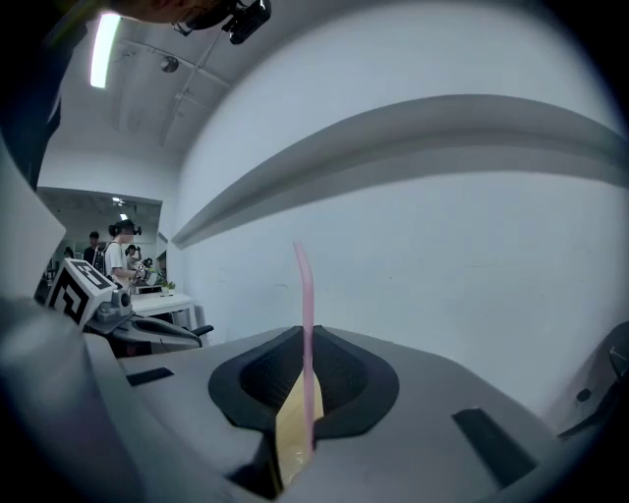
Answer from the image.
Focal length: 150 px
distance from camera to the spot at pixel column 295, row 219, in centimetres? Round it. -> 64
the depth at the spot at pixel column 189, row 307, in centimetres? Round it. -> 111
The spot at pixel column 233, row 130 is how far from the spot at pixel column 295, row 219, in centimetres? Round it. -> 77
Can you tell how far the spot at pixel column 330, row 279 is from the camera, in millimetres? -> 541
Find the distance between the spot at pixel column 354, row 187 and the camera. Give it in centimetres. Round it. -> 50
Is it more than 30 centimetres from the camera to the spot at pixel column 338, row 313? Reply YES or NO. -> YES
